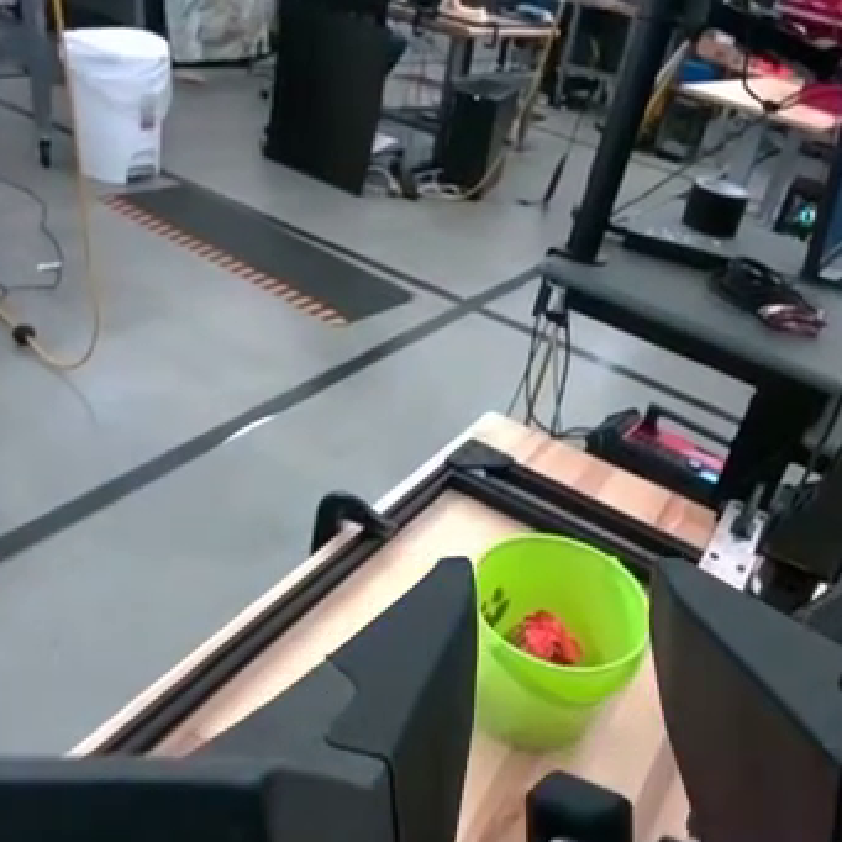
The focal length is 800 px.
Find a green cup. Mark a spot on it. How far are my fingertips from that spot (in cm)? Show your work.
Where the fingertips would meet: pixel (567, 591), depth ~ 11.0 cm
Green cup: pixel (544, 571), depth ~ 68.7 cm
Forward = object depth - fingertip depth = 68.7 - 11.0 = 57.7 cm
Right of the fingertips ~ 3.3 cm
Down from the fingertips ~ 8.3 cm
Straight-line distance = sqrt(forward**2 + right**2 + down**2) = sqrt(57.7**2 + 3.3**2 + 8.3**2) = 58.4 cm
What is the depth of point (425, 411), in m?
2.681
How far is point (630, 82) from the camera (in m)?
1.059
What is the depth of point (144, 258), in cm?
321.8
